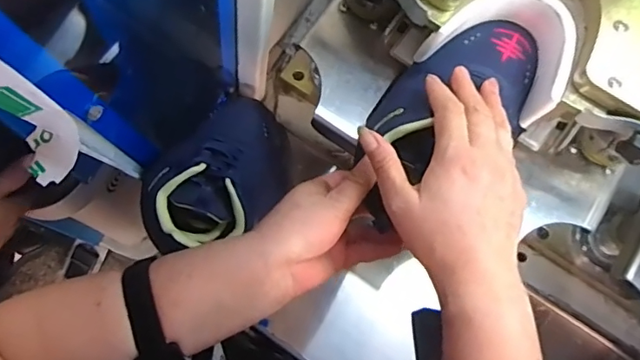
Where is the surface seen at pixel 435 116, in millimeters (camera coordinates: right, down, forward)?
(83, -47, 385)

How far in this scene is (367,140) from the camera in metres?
0.38

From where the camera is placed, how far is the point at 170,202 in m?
0.45

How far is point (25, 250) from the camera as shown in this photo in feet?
4.11

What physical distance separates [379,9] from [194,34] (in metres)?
0.33

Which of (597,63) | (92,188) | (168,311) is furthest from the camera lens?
(92,188)

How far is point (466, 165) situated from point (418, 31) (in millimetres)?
173

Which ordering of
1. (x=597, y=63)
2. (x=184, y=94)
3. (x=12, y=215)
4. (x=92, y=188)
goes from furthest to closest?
(x=92, y=188) → (x=184, y=94) → (x=12, y=215) → (x=597, y=63)

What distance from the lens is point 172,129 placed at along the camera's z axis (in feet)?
1.83

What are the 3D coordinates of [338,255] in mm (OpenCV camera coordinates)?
(13, 63, 426)

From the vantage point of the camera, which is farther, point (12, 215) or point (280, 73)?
point (280, 73)

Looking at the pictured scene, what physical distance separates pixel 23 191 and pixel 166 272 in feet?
0.83

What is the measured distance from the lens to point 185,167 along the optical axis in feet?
1.44

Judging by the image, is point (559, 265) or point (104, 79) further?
point (559, 265)

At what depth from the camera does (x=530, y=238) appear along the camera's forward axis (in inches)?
26.40

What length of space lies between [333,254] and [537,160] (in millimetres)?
216

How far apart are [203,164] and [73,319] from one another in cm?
17.3

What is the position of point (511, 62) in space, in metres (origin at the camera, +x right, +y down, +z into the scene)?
(0.160, -0.101, 0.451)

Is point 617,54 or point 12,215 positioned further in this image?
point 12,215

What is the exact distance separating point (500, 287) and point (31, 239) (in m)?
1.29

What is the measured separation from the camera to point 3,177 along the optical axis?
1.531 ft

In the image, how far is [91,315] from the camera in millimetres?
344

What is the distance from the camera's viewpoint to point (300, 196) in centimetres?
39.1
